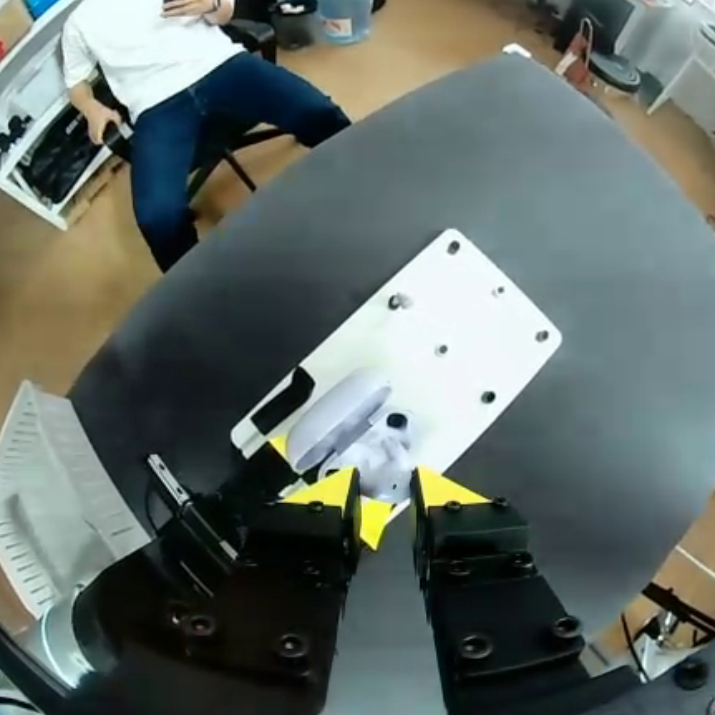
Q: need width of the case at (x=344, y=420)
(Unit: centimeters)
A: 2.1cm
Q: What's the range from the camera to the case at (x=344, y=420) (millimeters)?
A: 128mm
